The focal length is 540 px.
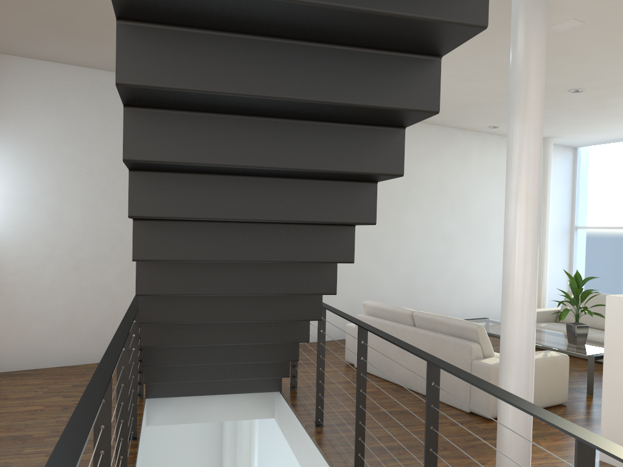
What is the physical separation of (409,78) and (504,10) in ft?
6.07

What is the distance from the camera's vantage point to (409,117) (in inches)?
66.6

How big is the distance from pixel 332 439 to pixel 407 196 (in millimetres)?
3675

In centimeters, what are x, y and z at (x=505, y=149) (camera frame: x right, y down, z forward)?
(248, -125, 688)

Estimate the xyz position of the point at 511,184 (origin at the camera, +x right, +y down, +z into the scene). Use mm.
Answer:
(878, -277, 2370)

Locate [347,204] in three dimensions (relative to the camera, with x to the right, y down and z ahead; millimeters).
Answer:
(137, -168, 2071)

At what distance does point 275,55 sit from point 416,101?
0.44 m

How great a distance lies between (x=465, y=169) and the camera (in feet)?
21.4

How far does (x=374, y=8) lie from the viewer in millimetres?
1300

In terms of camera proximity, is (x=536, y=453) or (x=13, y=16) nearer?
(x=536, y=453)

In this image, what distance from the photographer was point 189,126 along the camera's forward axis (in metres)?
1.68

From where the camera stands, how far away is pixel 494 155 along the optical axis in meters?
6.78

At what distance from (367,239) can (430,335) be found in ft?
7.28

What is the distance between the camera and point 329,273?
8.45ft

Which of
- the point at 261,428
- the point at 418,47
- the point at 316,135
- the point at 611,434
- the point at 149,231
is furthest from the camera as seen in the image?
the point at 261,428

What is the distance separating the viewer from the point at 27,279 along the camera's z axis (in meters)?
4.18

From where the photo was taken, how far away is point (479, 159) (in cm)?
664

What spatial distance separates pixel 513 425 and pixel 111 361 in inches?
67.5

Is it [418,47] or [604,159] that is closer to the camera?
[418,47]

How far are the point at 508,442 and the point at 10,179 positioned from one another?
12.6 ft

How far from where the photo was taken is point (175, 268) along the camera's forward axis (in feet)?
7.86

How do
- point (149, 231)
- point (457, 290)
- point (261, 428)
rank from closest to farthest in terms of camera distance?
point (149, 231), point (261, 428), point (457, 290)
